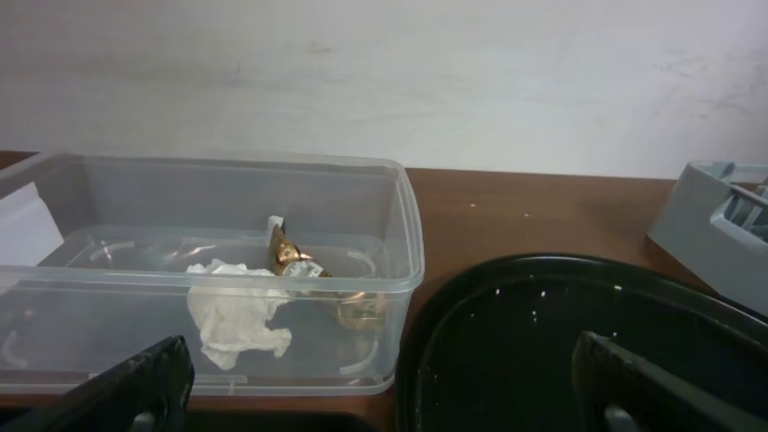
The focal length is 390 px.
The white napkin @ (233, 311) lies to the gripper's left.
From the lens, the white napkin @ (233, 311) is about 230 millimeters away.
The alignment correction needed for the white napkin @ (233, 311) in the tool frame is 89 millimeters left and 79 millimeters down.
